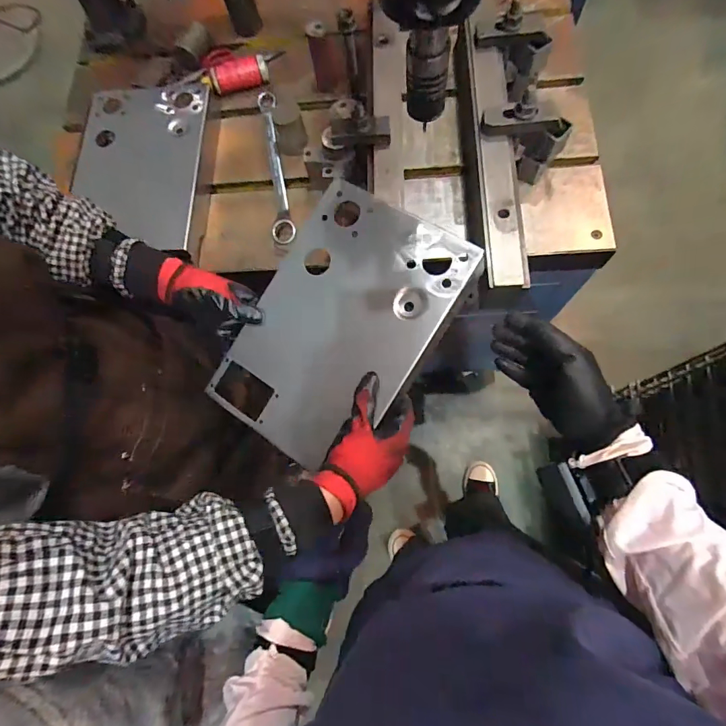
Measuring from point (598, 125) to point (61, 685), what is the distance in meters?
2.179

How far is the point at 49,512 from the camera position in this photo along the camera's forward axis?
40.9 centimetres

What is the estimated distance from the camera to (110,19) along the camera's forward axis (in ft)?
2.509

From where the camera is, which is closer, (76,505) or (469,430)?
(76,505)

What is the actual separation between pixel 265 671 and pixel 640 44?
2.174 m

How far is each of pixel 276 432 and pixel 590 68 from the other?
2.038 meters

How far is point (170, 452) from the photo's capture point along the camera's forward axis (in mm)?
548

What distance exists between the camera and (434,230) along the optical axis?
0.465 m

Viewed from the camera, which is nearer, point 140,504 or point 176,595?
point 176,595

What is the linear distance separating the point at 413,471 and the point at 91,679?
0.969m

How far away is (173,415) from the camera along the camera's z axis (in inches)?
21.51

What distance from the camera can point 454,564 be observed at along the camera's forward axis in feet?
1.289

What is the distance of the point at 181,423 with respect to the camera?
22.05 inches

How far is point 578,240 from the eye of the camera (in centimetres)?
60.6

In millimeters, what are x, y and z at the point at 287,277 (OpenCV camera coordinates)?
(-89, -101, 494)

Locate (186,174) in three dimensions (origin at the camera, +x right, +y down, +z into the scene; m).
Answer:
(-0.280, -0.300, 0.670)

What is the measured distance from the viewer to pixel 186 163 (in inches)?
26.34

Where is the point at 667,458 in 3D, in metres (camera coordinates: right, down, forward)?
(0.532, 0.167, 0.737)

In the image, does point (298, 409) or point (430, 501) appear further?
point (430, 501)

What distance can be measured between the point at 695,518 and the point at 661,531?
0.026m

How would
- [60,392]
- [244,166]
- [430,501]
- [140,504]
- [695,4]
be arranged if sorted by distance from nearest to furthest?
[60,392] → [140,504] → [244,166] → [430,501] → [695,4]

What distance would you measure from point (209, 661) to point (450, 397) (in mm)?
900

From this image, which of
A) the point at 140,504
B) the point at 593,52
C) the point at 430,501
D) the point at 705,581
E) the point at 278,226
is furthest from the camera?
the point at 593,52
